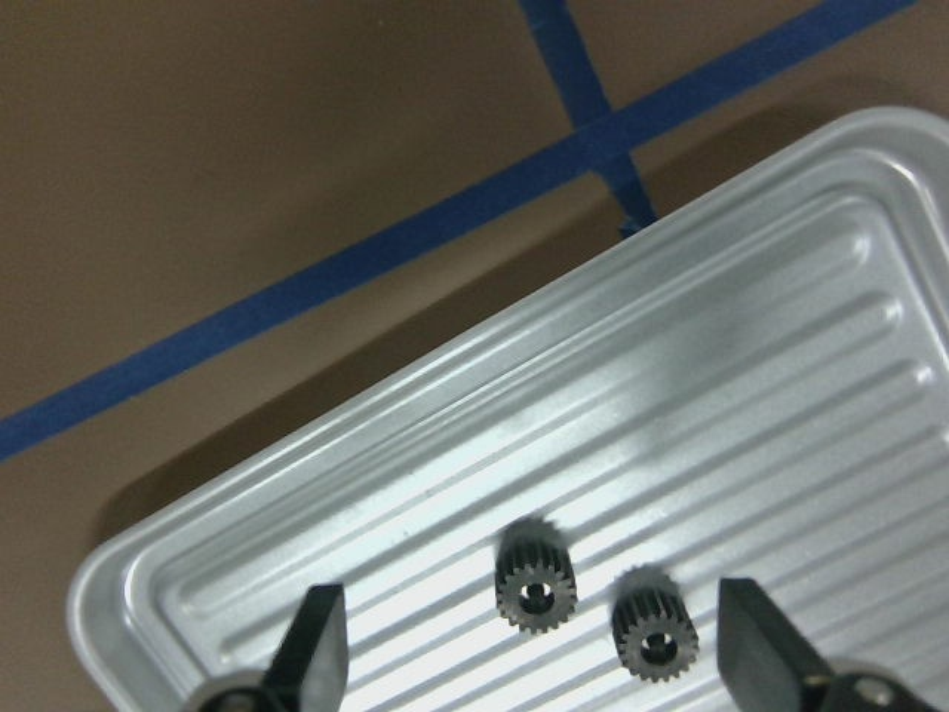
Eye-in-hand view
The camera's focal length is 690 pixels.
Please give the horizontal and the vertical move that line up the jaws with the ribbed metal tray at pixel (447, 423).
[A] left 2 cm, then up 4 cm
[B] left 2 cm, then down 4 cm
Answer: A
